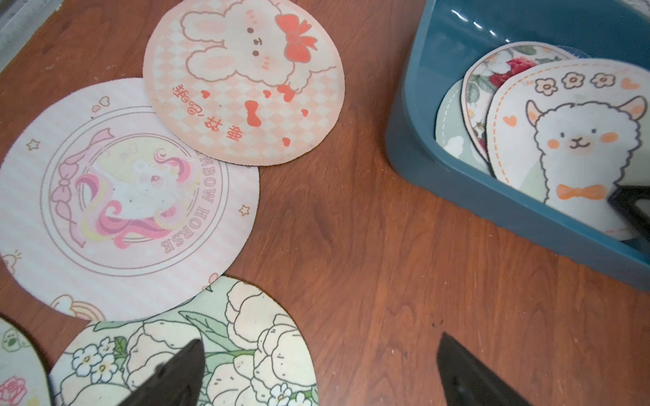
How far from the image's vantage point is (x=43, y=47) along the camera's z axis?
0.628 ft

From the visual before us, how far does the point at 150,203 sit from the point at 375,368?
0.210 meters

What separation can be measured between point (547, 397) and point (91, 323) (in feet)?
1.199

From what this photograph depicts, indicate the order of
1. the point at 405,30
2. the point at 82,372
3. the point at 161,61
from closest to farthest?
1. the point at 82,372
2. the point at 161,61
3. the point at 405,30

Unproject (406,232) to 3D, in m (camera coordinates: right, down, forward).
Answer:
(0.073, 0.026, 0.214)

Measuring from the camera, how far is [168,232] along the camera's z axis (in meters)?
0.176

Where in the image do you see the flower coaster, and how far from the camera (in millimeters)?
(255, 352), 168 millimeters

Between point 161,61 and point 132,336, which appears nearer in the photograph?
point 132,336

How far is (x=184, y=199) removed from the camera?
184 millimetres

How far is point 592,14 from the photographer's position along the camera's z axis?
0.254 m

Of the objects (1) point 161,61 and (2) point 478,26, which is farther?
(2) point 478,26

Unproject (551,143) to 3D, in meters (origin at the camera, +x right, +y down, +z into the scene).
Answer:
(0.231, -0.057, 0.245)

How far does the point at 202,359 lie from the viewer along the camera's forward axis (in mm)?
85

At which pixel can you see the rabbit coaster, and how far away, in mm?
(243,78), 217 mm

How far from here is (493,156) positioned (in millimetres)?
233

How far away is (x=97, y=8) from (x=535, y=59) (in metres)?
0.437

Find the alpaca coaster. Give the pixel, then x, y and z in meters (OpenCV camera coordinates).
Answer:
(575, 139), at (0.260, -0.062, 0.250)

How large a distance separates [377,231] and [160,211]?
0.573ft

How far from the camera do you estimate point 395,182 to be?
22.4 centimetres

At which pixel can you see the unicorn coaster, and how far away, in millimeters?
[127, 199], 176 millimeters

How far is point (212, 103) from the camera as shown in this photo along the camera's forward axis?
20.4 cm
